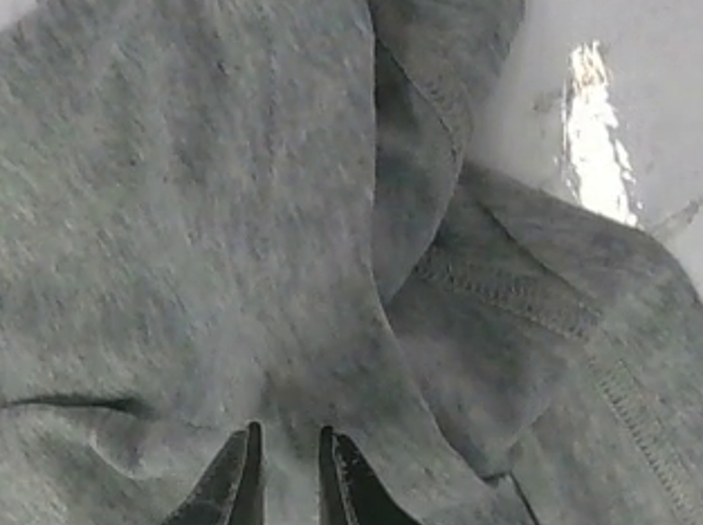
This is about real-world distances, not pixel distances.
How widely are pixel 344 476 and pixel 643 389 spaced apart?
0.088 metres

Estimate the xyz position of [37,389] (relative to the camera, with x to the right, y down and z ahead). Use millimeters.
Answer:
(-72, 29, 194)

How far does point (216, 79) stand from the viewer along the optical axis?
172 millimetres

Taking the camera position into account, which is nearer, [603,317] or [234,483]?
[234,483]

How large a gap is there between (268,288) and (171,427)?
44 millimetres

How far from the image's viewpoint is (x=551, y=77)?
6.66 inches

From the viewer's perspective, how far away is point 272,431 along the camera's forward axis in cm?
17.8

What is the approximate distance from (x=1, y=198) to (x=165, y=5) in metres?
0.056

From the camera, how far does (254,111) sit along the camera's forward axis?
169 mm

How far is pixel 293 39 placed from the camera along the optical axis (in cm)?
16.3

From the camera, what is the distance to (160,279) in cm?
18.4

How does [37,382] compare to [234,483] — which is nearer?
[234,483]

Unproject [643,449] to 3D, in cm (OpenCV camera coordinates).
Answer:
(6.1, 4.0, 18.6)

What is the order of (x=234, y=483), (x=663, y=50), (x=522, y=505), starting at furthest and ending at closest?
(x=522, y=505) > (x=663, y=50) > (x=234, y=483)

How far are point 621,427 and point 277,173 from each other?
0.089 metres

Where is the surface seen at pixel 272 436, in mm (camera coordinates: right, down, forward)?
(-16, 36, 178)

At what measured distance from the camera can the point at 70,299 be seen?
0.622ft

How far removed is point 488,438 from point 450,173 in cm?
5.4

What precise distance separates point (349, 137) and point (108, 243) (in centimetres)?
6.0

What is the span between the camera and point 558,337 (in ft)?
0.584

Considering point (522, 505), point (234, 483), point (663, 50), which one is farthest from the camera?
point (522, 505)

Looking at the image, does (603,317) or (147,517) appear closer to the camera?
(603,317)

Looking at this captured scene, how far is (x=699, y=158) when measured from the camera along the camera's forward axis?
6.69 inches
